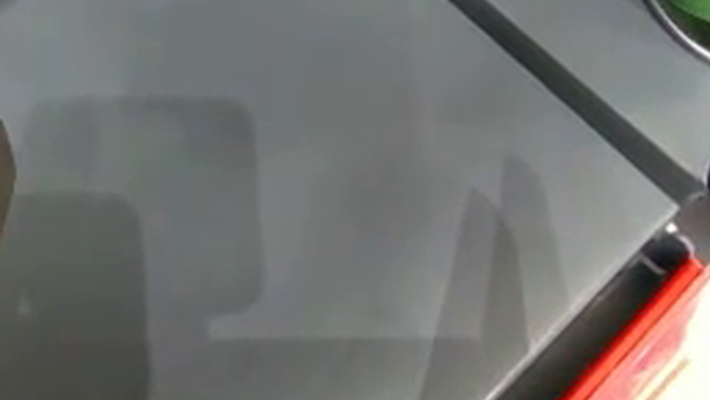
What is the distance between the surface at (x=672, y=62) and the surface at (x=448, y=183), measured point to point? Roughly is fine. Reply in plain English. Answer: The real-world distance between the surface at (x=672, y=62) and the surface at (x=448, y=183) is approximately 6 cm.
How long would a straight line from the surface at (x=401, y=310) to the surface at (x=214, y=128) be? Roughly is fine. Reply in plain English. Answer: Between the surface at (x=401, y=310) and the surface at (x=214, y=128), the distance is 5 cm.
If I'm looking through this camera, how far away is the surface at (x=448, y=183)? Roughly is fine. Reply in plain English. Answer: From the viewpoint of this photo, the surface at (x=448, y=183) is 19 cm away.
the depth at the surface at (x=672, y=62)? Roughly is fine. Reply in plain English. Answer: The surface at (x=672, y=62) is at a depth of 21 cm.
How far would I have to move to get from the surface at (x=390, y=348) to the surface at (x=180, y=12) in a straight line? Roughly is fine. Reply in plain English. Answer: Between the surface at (x=390, y=348) and the surface at (x=180, y=12), the distance is 9 cm.
